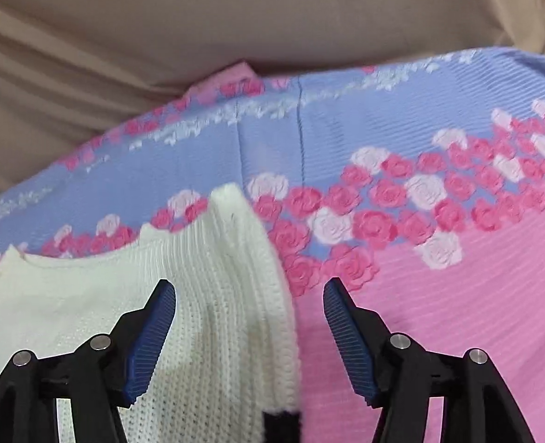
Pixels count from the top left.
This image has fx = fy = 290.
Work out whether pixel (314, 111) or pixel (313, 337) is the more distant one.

pixel (314, 111)

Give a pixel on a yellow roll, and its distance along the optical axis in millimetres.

Yellow roll not visible.

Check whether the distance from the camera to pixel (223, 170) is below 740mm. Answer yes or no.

Yes.

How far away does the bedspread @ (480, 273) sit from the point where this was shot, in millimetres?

163

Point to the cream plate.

Not visible.

